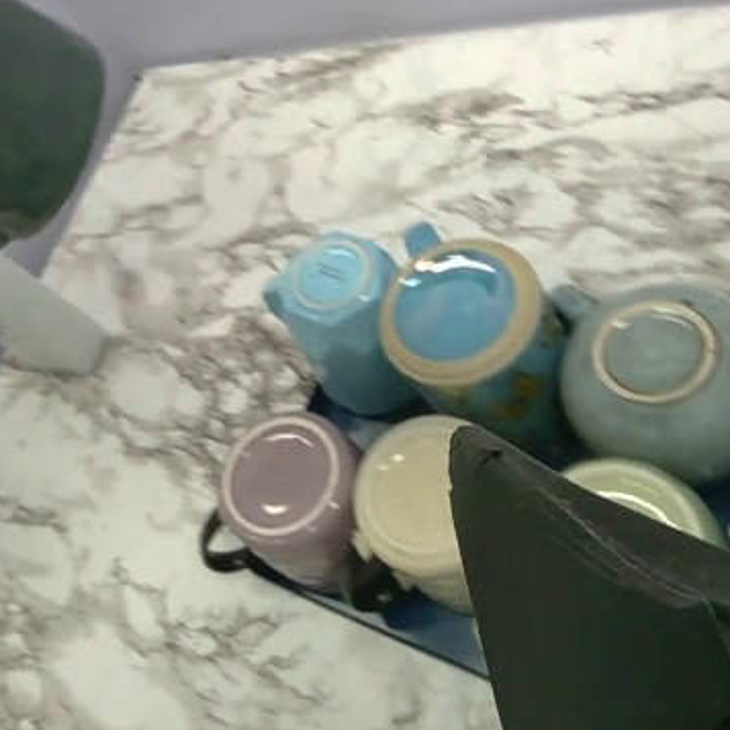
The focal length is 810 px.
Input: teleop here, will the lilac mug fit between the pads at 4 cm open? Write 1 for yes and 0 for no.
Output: 0
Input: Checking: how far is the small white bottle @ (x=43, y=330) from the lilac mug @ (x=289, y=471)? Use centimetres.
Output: 29.4
